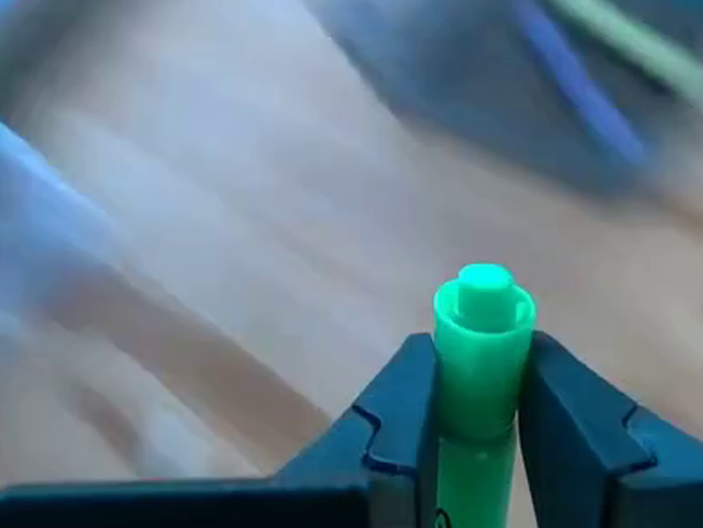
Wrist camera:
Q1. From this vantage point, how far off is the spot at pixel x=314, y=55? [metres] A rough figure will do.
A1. 0.40 metres

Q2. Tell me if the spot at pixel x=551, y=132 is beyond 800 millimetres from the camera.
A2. no

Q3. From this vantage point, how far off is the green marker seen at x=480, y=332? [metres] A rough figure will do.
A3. 0.09 metres

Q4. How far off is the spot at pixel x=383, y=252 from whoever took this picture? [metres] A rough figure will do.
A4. 0.33 metres

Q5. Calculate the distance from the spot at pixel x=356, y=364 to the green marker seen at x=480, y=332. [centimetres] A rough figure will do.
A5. 23 centimetres

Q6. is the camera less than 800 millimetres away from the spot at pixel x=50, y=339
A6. yes

